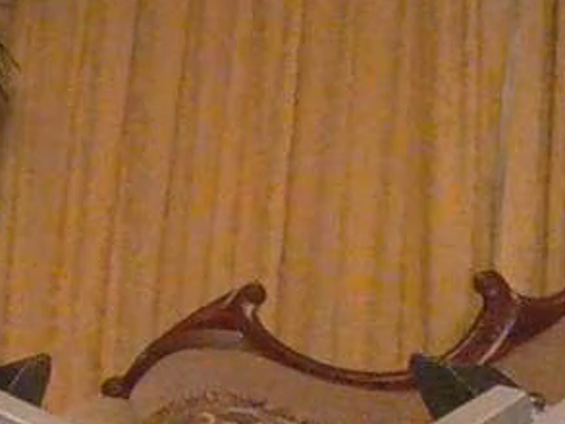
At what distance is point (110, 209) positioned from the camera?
2.357m

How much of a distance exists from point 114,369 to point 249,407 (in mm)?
858

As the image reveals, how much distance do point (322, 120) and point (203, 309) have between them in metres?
0.809

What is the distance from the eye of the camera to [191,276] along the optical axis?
2.357 metres

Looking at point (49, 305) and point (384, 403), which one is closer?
point (384, 403)

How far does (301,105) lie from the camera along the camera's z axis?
237.0 centimetres

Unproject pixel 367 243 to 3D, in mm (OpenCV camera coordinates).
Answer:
(252, 96, 2367)

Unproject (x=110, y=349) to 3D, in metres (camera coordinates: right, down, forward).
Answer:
(-0.540, 0.433, 2.351)

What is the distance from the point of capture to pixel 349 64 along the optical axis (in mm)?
2377

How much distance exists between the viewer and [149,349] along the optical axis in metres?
1.811

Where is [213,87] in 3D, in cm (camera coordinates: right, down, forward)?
(-22.0, -39.0, 236.6)

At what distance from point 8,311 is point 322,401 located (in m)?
1.126

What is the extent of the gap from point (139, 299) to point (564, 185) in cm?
132.3

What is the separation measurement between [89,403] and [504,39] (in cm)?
161.3

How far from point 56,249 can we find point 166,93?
60.5cm

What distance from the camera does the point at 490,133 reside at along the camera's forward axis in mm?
2370

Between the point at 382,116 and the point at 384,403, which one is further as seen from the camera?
the point at 382,116

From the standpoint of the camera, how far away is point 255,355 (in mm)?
1817

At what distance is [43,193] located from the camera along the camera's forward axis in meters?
2.351

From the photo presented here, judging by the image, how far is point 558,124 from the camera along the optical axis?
2.362 meters

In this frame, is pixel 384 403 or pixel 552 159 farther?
pixel 552 159
